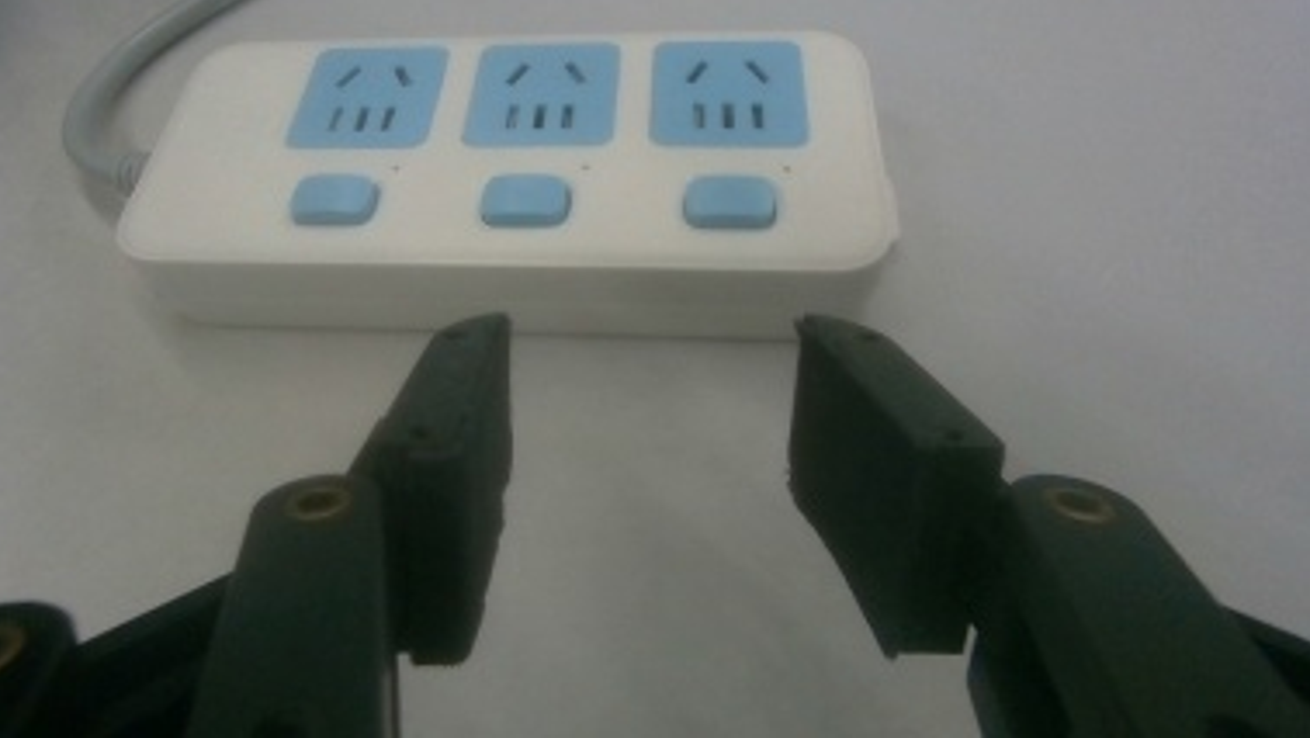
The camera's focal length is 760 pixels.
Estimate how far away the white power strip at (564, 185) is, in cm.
16.5
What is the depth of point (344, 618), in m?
0.056
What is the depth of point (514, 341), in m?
0.174
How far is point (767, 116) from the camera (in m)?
0.165
